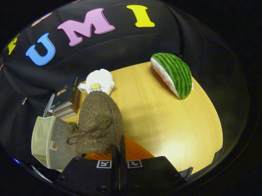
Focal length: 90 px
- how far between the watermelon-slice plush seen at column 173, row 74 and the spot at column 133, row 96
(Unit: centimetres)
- roughly 21.3 cm
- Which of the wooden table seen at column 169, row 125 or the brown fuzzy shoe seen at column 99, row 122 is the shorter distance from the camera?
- The brown fuzzy shoe, by the look of it.
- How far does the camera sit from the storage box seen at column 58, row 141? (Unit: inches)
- It's about 8.3 in away.
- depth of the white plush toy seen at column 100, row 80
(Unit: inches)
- 16.0 in, roughly.
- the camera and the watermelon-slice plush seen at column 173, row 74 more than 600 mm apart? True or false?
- false
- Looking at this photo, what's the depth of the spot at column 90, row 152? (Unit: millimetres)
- 82 mm.
